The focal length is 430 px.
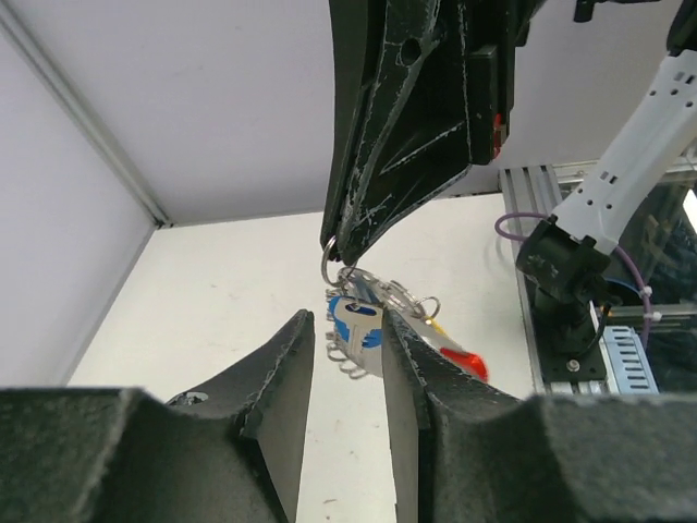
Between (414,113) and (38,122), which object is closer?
(414,113)

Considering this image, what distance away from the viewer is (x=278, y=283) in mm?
712

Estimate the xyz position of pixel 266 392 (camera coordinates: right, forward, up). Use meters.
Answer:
(-0.015, 0.076, -0.023)

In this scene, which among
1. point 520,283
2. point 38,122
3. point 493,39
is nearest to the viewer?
point 493,39

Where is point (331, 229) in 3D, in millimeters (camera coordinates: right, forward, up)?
(-7, 172, 15)

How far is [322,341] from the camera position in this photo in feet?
2.02

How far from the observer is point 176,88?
0.70m

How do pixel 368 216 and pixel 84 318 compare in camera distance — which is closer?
pixel 368 216

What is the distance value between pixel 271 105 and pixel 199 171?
23.2 centimetres

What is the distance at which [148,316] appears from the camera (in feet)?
2.42

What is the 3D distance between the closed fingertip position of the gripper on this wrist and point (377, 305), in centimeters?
3.1

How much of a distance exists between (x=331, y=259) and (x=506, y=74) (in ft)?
0.35

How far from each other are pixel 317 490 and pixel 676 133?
515mm

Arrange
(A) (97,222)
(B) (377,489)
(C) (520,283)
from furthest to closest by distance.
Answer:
(A) (97,222) > (C) (520,283) > (B) (377,489)

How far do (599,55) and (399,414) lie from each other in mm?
683

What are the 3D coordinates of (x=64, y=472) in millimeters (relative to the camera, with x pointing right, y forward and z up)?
(-21, 31, -15)

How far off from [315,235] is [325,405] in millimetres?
319

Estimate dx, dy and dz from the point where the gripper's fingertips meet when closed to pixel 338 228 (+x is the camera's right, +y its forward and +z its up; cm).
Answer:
(-0.4, 2.1, 3.3)

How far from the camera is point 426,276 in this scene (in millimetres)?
647

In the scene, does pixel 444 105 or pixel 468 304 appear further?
pixel 468 304

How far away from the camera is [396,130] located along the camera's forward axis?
0.569ft

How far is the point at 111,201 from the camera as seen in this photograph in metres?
0.84

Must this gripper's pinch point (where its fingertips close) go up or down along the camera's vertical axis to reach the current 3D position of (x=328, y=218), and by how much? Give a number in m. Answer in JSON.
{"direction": "up", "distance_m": 0.037}

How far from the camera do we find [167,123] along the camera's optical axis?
76.0 centimetres

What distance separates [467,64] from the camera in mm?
169

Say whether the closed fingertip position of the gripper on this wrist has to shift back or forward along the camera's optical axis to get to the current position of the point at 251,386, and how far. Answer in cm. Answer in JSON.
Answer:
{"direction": "back", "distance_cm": 6.8}

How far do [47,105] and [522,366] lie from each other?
85.0cm
